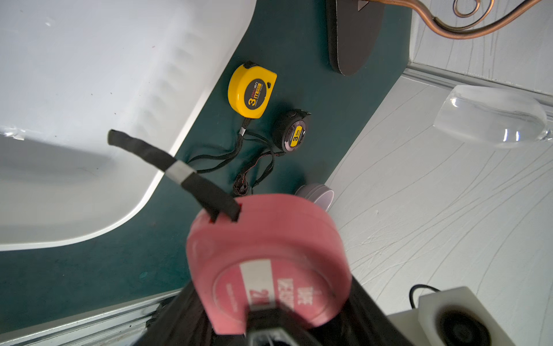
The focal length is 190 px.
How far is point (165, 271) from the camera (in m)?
0.31
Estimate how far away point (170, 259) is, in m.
0.31
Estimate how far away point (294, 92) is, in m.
0.30
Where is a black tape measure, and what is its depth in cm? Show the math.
Location: (290, 124)
Opposite edges: (282, 150), (296, 109)
Span in the image = √((296 - 282)² + (150 - 109)²) = 43 px
Real span ≈ 6.3 cm
Distance = focal length × real span / span in the image = 190 × 6.3 / 43 = 27.8 cm
